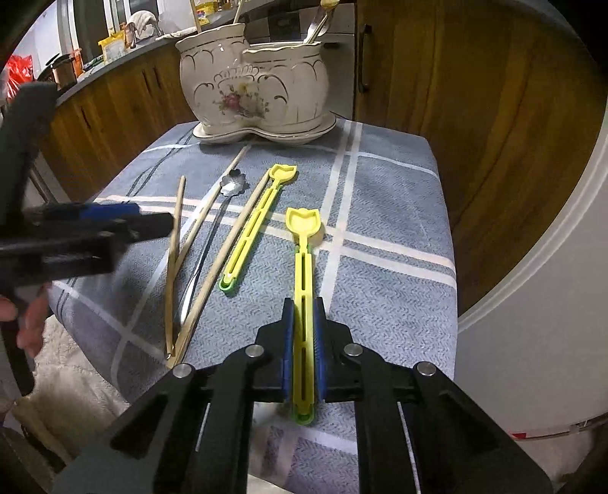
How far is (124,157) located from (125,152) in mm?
27

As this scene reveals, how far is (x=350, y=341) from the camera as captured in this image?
86mm

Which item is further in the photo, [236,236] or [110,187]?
[110,187]

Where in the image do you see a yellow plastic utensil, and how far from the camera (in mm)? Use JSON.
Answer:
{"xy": [256, 220], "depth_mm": 174}

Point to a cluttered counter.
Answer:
[114, 49]

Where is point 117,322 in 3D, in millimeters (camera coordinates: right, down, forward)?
(-139, 56, 131)

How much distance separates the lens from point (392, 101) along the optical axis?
0.337 meters

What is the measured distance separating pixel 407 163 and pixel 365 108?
0.270m

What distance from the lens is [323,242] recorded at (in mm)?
164

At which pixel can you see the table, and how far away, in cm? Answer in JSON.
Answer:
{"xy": [399, 198], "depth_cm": 18.7}

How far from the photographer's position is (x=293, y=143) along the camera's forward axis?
0.784 feet

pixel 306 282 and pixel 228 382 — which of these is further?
pixel 306 282

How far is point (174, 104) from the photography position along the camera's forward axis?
3.219 feet

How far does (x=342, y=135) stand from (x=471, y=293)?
14.89 inches

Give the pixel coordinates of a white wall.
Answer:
(551,266)

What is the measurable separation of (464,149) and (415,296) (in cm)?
28.5

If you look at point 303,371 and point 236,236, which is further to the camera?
point 236,236

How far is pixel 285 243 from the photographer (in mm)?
166

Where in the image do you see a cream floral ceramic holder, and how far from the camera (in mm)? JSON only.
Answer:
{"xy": [252, 87], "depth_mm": 185}

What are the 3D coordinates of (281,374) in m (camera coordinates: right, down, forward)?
(-0.006, 0.042, 0.070)

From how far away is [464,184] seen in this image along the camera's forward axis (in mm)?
297

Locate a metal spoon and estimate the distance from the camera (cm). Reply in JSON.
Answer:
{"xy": [231, 184], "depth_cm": 20.5}

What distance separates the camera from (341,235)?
0.546 feet
